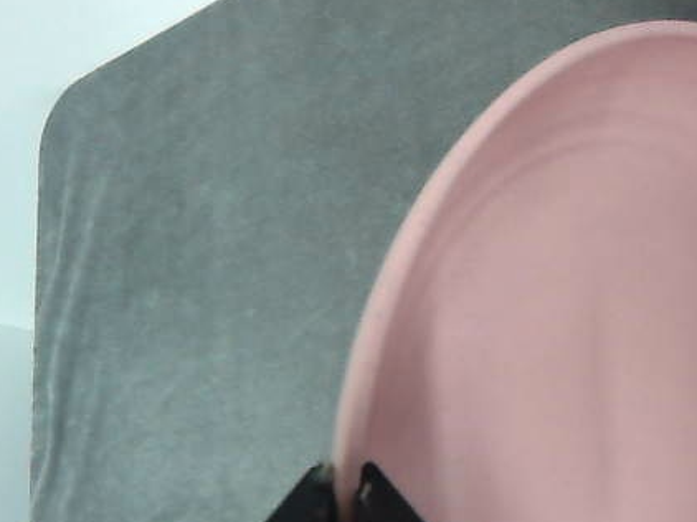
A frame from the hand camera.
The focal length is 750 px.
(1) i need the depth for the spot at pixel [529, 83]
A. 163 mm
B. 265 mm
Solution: A
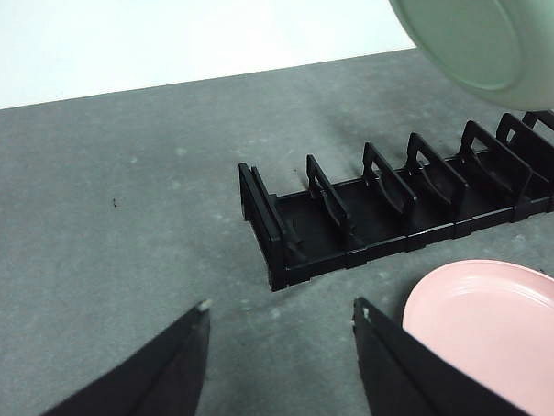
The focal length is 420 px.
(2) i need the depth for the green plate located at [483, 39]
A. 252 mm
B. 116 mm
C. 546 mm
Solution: A
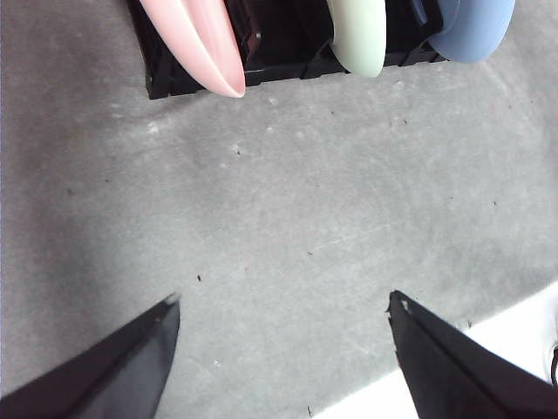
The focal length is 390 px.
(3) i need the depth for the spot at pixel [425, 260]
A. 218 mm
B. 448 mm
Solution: B
